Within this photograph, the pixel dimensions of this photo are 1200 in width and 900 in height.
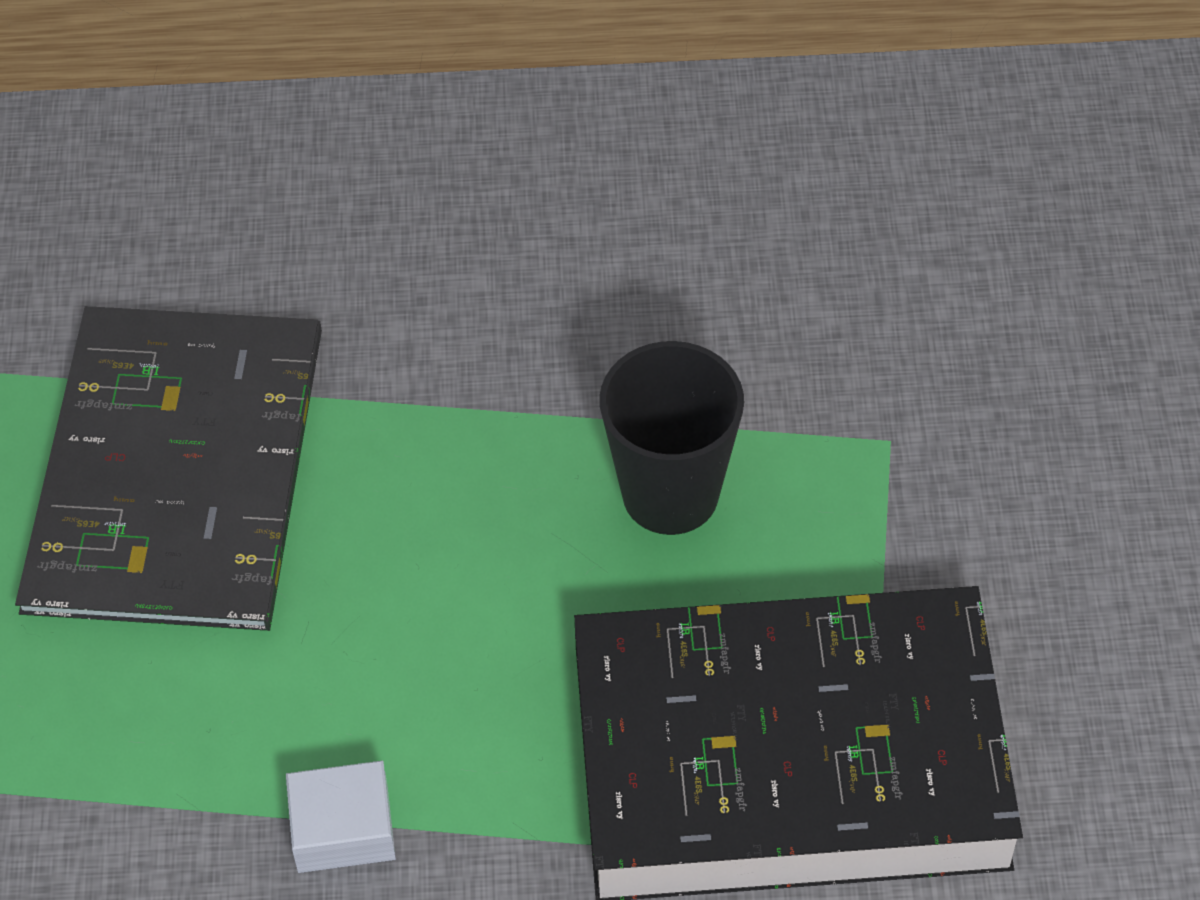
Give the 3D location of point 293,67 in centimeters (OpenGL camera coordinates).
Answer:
(-29.8, 37.2, -261.3)

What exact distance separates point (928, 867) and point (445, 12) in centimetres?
163.9

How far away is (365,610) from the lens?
1.241 m

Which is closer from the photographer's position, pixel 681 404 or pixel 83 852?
pixel 83 852

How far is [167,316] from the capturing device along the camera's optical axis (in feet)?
4.347

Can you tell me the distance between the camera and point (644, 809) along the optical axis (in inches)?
45.11

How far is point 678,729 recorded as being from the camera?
1.167m

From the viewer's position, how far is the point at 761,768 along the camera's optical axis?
45.50 inches

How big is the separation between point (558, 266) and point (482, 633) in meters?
0.214

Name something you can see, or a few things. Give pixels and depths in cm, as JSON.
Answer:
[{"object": "book", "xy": [793, 744], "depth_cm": 116.2}, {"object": "block", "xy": [340, 816], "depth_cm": 115.5}]

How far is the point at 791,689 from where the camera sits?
1.177m

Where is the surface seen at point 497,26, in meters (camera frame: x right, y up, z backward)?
(-0.101, 0.416, -2.638)

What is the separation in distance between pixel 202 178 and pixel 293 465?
193mm

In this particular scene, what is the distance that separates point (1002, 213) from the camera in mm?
1365

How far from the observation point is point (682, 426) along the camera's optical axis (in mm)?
1265

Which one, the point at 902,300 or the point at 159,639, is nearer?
the point at 159,639

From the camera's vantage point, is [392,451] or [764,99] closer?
[392,451]

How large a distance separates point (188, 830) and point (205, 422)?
0.691 feet
